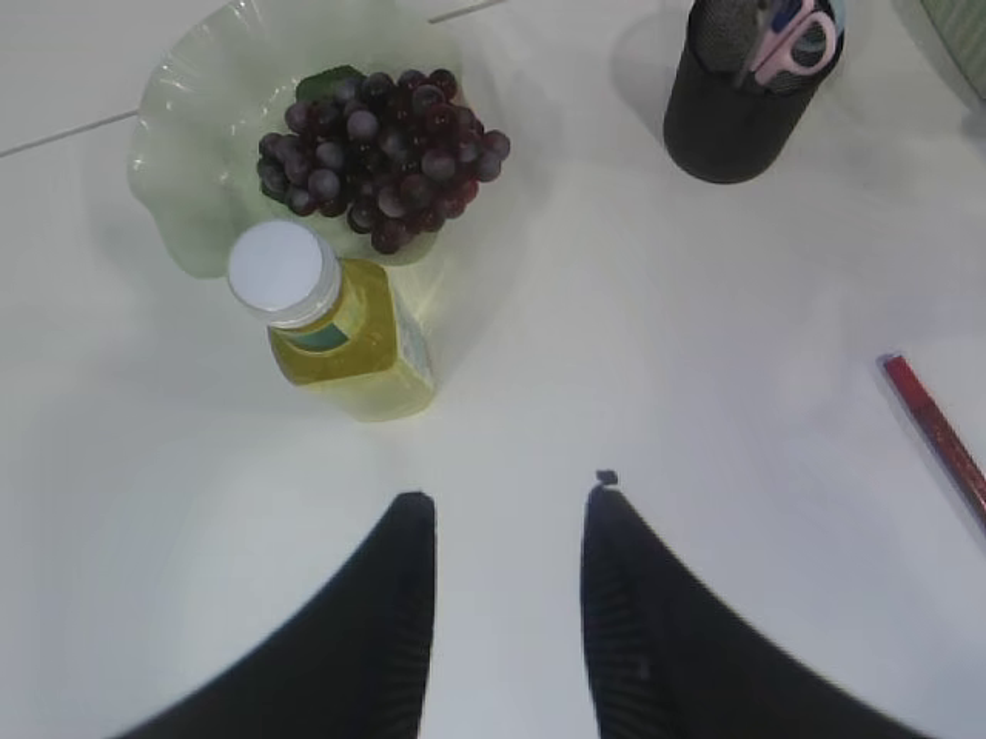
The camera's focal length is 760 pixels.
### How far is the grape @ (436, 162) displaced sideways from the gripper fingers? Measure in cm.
It's 3.6 centimetres left.

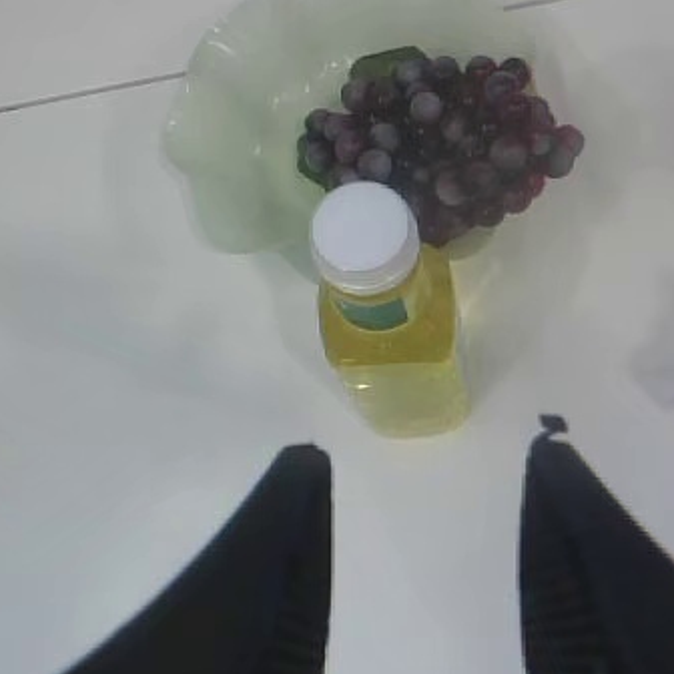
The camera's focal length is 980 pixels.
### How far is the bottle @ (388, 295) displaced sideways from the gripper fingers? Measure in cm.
It's 1.2 centimetres left.

